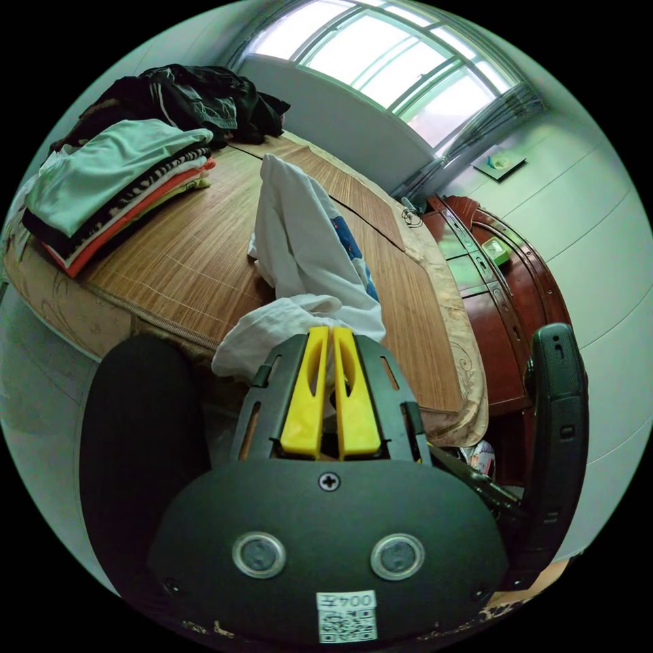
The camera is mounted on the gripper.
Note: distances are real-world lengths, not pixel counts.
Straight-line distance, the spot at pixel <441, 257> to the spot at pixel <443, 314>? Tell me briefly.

Roughly 2.9 feet.

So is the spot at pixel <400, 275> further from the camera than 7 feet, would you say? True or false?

False

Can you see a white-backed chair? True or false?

False

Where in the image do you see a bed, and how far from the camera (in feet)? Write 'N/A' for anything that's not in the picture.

<170, 252>, 1.3 feet

